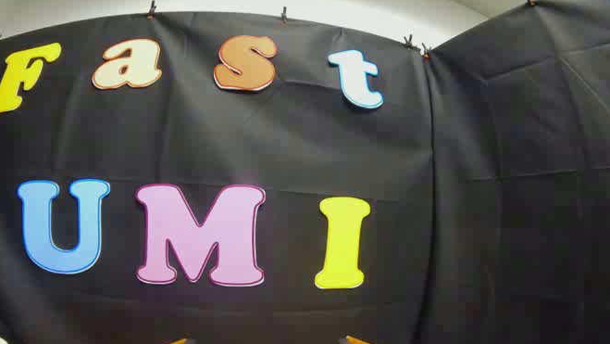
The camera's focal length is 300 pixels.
How far does the camera sit from pixel (x=393, y=226), in meters? 0.929 m
Would pixel (x=296, y=23) be farther from the viewpoint than pixel (x=70, y=82)? Answer yes or no. yes
Taking depth into account, what's the distance between pixel (x=342, y=138) and pixel (x=393, y=226), in meters? 0.357 m
how far away is pixel (x=429, y=188) from the camera in this shot
I need it in meters. 1.007 m
Quick one: depth of pixel (x=377, y=297), in meters? 0.859 m
What's the depth to pixel (x=148, y=33), in meters? 0.873 m
